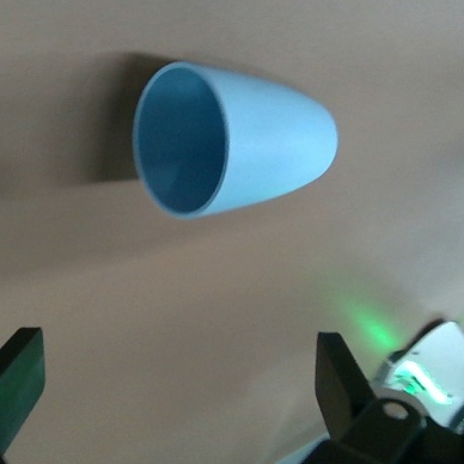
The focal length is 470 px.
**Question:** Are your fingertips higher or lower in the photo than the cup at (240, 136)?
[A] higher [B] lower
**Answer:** B

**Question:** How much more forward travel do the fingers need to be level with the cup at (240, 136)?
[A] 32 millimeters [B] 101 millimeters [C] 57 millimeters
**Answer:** C

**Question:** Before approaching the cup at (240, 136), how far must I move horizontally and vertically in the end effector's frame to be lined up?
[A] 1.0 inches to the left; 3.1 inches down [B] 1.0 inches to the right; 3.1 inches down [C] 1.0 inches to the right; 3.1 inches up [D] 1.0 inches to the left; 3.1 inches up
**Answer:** C

